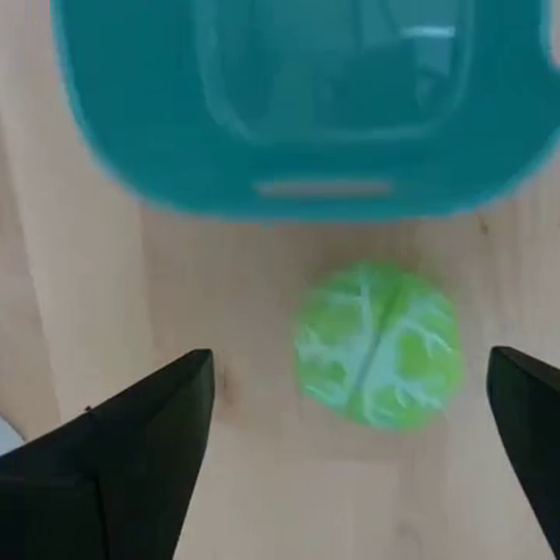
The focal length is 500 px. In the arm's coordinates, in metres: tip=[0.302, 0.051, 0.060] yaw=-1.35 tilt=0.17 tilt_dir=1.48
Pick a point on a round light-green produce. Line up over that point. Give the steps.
Round light-green produce: pixel (380, 364)
Spot straight below the gripper: (356, 320)
Gap right in the picture ~ 0.007 m
Gap up in the picture ~ -0.011 m
Picture right, in the arm's axes = (cos(yaw), sin(yaw)) = (cos(-1.35), sin(-1.35)) = (0.219, -0.976)
Picture up, in the arm's axes = (-sin(yaw), cos(yaw)) = (0.976, 0.219)
Move = gap right * picture right + gap up * picture up = 0.007 * (0.219, -0.976) + (-0.011) * (0.976, 0.219) = (-0.009, -0.009) m
Goal = tip + move = (0.302, 0.051) + (-0.009, -0.009) = (0.293, 0.042) m
Length of the move = sqrt((-0.009)**2 + (-0.009)**2) = 0.013 m
Lined up to begin with (within 0.02 m)? 0.013 < 0.02, so yes
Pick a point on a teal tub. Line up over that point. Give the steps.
Teal tub: pixel (273, 109)
Spot straight below the gripper: (356, 320)
Gap right in the picture ~ -0.030 m
Gap up in the picture ~ 0.055 m
Picture right, in the arm's axes = (cos(yaw), sin(yaw)) = (cos(-1.35), sin(-1.35)) = (0.219, -0.976)
Picture up, in the arm's axes = (-sin(yaw), cos(yaw)) = (0.976, 0.219)
Move = gap right * picture right + gap up * picture up = -0.030 * (0.219, -0.976) + 0.055 * (0.976, 0.219) = (0.047, 0.041) m
Goal = tip + move = (0.302, 0.051) + (0.047, 0.041) = (0.349, 0.092) m
Length of the move = sqrt(0.047**2 + 0.041**2) = 0.062 m
Lined up to begin with (within 0.02 m)? 0.062 >= 0.02, so no
